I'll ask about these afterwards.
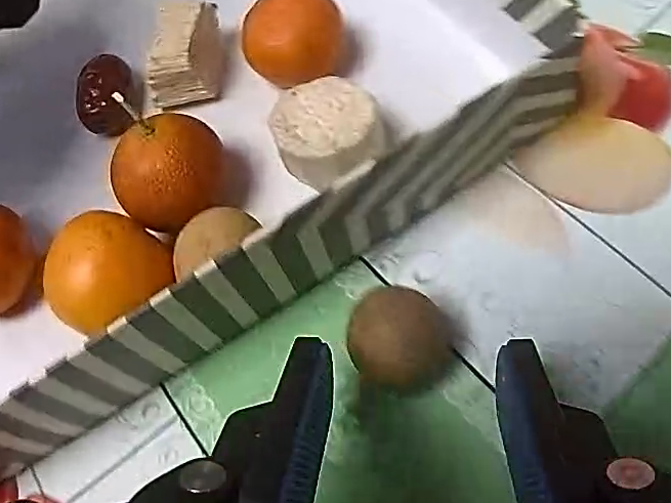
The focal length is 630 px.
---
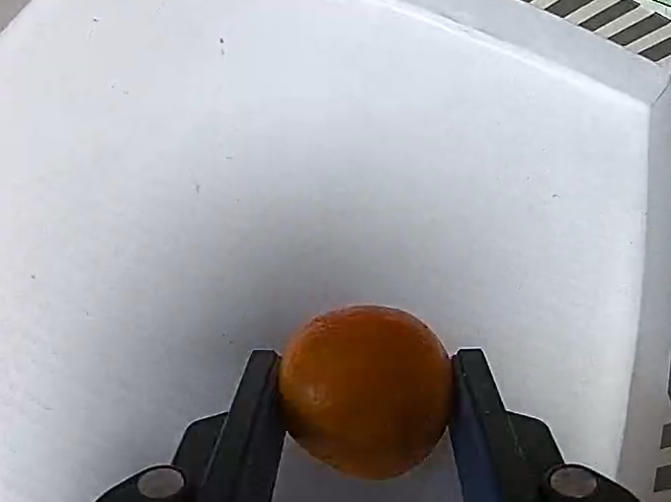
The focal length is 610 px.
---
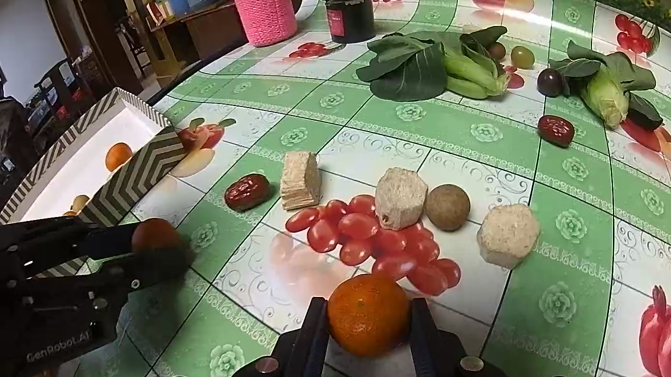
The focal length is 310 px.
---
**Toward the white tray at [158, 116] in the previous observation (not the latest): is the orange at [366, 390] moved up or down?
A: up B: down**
A: up

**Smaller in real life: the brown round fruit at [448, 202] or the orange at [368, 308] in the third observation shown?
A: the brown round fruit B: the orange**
A: the brown round fruit

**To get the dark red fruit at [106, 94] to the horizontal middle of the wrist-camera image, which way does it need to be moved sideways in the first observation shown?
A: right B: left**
A: right

